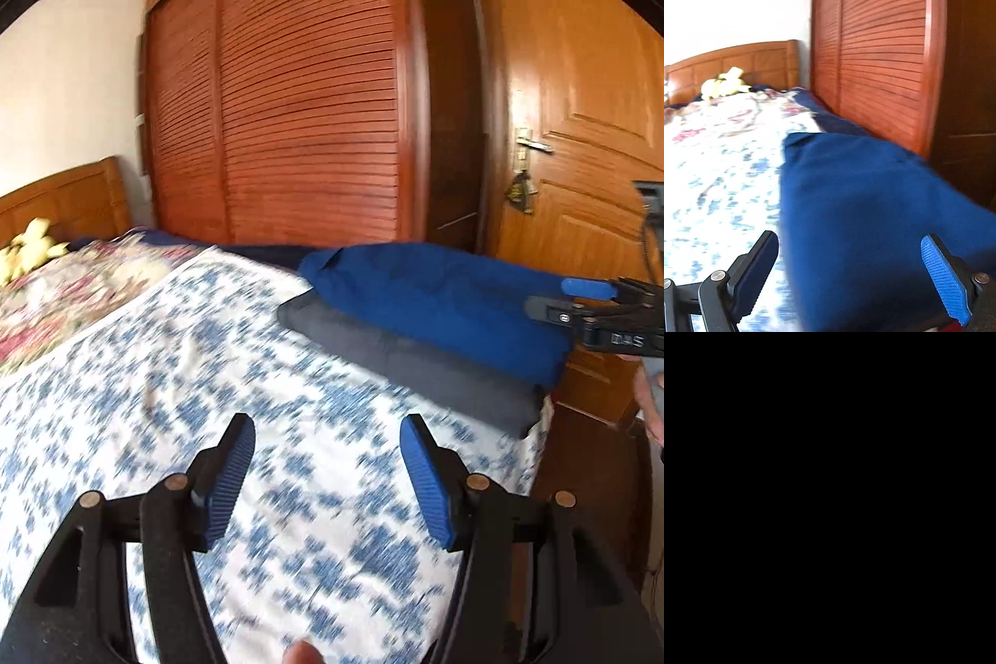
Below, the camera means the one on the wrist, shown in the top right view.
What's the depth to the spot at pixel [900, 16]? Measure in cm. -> 44.0 centimeters
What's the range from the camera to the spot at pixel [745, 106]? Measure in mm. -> 1416 millimeters
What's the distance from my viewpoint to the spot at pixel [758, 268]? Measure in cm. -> 8.4 centimeters
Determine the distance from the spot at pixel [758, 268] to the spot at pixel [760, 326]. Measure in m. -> 0.199 meters
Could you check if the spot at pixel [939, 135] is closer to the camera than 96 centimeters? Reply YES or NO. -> YES
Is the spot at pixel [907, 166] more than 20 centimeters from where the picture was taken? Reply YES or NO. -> YES
